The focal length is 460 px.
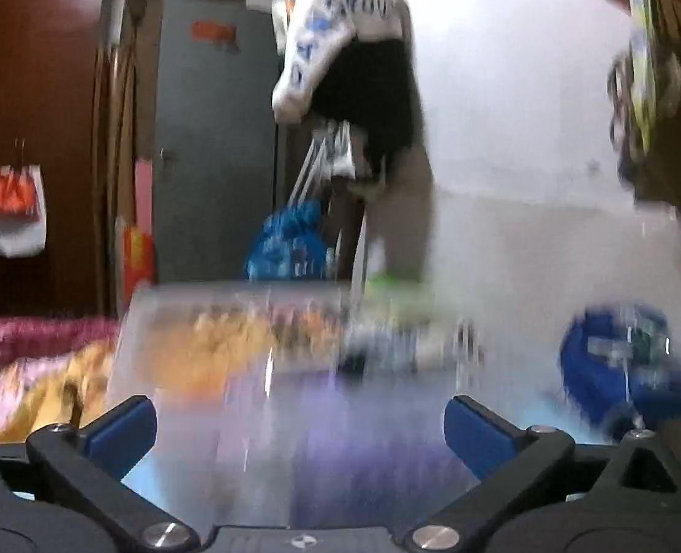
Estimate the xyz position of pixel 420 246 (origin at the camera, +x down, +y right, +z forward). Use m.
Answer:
(-0.095, 0.250, 1.412)

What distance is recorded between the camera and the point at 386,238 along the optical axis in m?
1.596

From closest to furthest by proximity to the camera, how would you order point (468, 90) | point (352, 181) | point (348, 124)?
point (468, 90) < point (348, 124) < point (352, 181)

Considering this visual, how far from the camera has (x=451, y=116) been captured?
1.238m

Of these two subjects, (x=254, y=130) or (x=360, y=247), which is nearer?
(x=360, y=247)

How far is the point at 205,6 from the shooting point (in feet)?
7.486

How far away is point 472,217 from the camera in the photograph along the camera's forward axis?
1193 millimetres

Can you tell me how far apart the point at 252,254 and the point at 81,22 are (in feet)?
5.050

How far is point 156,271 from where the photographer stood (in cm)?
250.5

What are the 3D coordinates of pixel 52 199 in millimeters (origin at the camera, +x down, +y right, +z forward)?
(-400, -1413, 1916)

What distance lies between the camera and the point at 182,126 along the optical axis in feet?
7.885

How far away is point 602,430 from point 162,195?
7.964ft

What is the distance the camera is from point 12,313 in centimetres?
191.0

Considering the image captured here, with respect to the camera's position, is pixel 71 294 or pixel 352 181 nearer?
pixel 352 181

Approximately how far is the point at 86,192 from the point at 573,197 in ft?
6.866

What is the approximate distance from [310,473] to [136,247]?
2378 mm

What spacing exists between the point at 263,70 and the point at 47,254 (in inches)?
64.28

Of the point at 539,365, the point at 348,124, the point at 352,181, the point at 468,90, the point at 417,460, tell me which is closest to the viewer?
the point at 417,460

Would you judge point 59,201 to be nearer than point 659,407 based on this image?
No

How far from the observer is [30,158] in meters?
1.819

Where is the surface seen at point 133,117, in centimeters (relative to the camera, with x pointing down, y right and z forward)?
(-93.9, -117.7, 234.3)

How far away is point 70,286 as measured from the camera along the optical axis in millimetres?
2037

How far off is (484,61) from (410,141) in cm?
38.5
